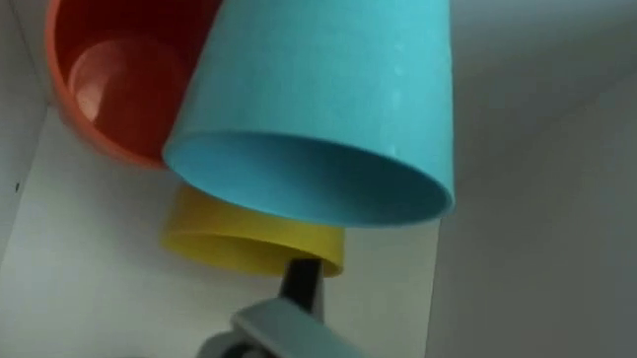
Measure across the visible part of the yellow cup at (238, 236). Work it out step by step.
Real size ≈ 7.2 cm
Edges: (169, 218), (343, 265)
Apparent size = √((343 − 169)² + (265 − 218)²) = 180 px
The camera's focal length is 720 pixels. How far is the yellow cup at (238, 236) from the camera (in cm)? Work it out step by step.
Depth = focal length × real size / apparent size = 720 × 7.2 / 180 = 28.8 cm
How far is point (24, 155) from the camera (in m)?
0.375
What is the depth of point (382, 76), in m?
0.174
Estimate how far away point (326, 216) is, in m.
0.231
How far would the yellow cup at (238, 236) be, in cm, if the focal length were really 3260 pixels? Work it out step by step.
Depth = focal length × real size / apparent size = 3260 × 7.2 / 180 = 130.4 cm
